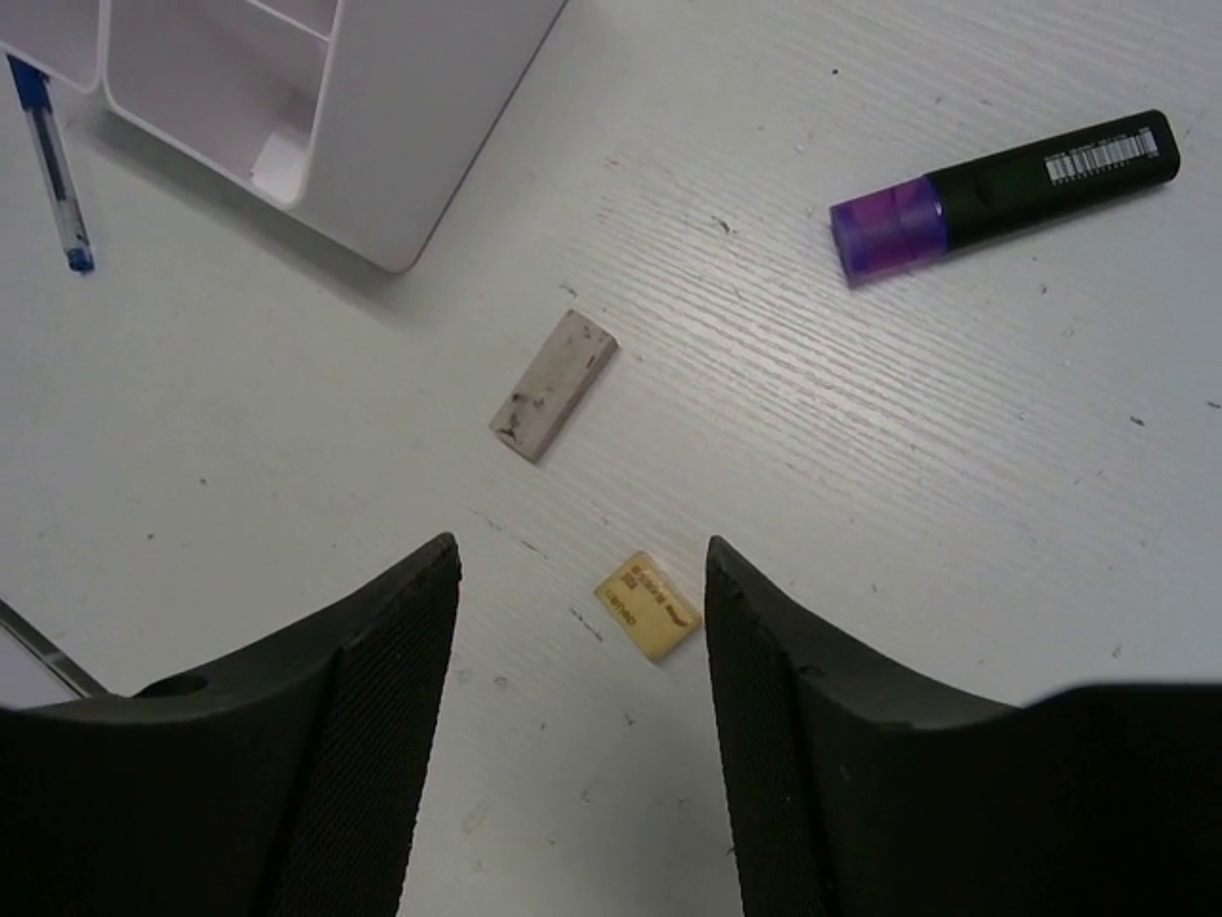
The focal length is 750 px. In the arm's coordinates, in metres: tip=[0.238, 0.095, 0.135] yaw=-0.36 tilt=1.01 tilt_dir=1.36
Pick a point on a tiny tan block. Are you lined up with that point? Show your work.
Tiny tan block: at (638, 597)
Where the gripper would land if it went straight down: (673, 550)
Error right in the image ≈ -0.011 m
Error up in the image ≈ -0.016 m
Image right, in the arm's axes = (cos(yaw), sin(yaw)) = (cos(-0.36), sin(-0.36)) = (0.936, -0.352)
Image up, in the arm's axes = (-sin(yaw), cos(yaw)) = (0.352, 0.936)
Move = error right · image right + error up · image up = -0.011 · (0.936, -0.352) + (-0.016) · (0.352, 0.936) = (-0.016, -0.011) m
Target = tip + move = (0.238, 0.095) + (-0.016, -0.011) = (0.222, 0.084) m
Distance to move = √((-0.016)² + (-0.011)²) = 0.019 m
Lined up (within 0.02 m)? 0.019 < 0.02, so yes
